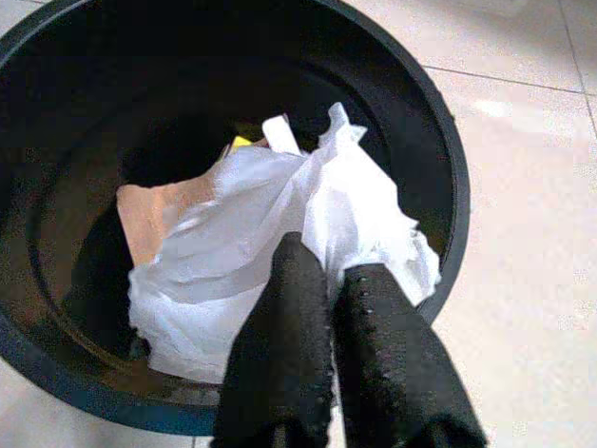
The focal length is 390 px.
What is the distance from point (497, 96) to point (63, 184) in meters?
0.574

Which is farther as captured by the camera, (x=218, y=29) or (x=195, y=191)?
(x=195, y=191)

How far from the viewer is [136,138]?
0.293 metres

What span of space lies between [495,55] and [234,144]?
19.02 inches

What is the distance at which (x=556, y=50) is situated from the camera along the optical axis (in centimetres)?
61.3

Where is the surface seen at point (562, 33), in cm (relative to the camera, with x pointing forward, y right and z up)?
(62.7, 43.9, 31.6)

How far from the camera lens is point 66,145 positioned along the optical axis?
9.78 inches

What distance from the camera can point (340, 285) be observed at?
7.8 centimetres

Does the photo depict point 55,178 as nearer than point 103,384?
No

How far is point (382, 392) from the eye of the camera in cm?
5.7

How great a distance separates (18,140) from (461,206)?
238mm

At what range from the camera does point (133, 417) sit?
0.456ft

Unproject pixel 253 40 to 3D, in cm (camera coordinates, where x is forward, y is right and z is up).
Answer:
(24.6, -3.0, 12.0)

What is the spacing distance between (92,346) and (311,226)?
176 millimetres

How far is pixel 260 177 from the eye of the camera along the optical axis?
170 mm

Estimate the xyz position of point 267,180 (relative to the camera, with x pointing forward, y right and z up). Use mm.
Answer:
(164, -14, 19)

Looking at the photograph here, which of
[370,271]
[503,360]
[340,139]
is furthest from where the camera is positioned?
[503,360]

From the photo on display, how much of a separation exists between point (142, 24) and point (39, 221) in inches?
5.35

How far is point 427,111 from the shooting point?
0.200 meters

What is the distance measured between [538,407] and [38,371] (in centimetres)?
47.6

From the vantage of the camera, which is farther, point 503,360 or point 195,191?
point 503,360

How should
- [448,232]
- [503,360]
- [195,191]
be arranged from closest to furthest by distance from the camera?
[448,232] < [195,191] < [503,360]

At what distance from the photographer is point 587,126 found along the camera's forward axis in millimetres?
573
